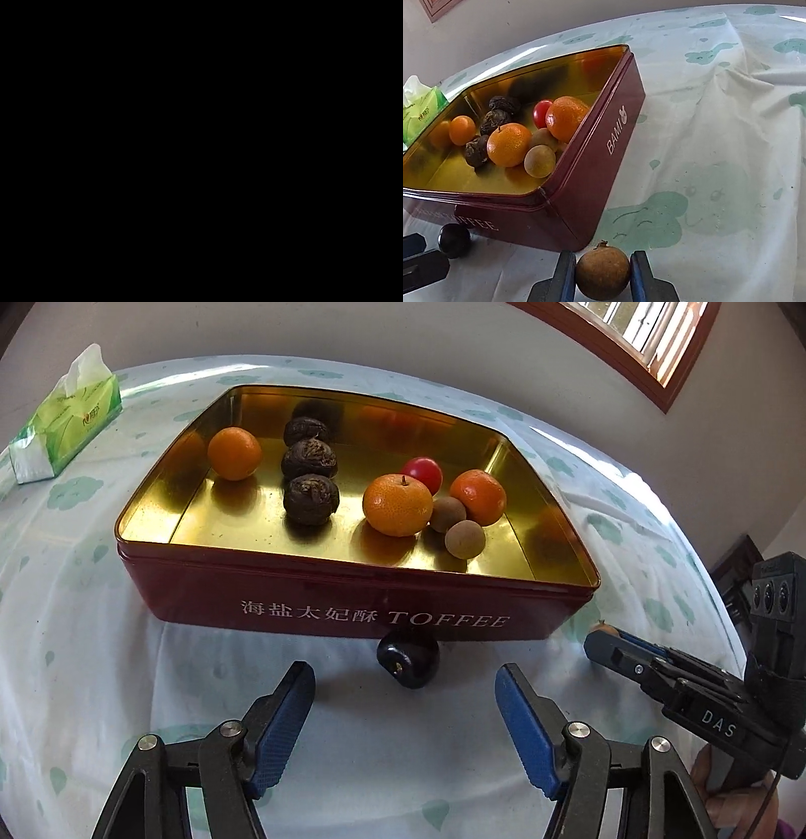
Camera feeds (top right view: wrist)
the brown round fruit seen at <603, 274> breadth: 2.4 centimetres.
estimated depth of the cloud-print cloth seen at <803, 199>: 12.1 centimetres.
